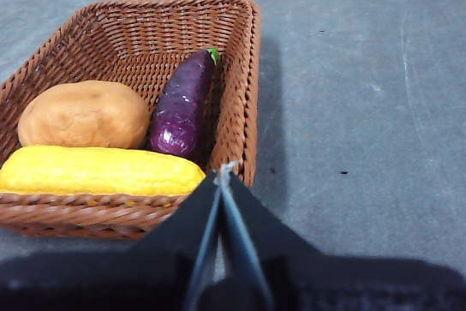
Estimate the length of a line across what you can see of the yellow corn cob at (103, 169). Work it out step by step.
True span ≈ 12.0 cm
Edge pixels: (1, 169), (201, 170)
Apparent span = √((201 - 1)² + (170 - 169)²) = 200 px
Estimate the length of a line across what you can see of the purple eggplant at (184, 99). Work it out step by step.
True span ≈ 3.2 cm
Edge pixels: (162, 95), (204, 104)
Apparent span = √((204 - 162)² + (104 - 95)²) = 43 px
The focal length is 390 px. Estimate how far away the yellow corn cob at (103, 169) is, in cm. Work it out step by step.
Depth = focal length × true span / apparent span = 390 × 12.0 / 200 = 23.4 cm
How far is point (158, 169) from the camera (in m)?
0.232
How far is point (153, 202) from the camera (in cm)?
19.0
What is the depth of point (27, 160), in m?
0.236
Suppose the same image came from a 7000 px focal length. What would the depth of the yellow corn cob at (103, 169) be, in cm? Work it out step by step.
Depth = focal length × true span / apparent span = 7000 × 12.0 / 200 = 420.0 cm
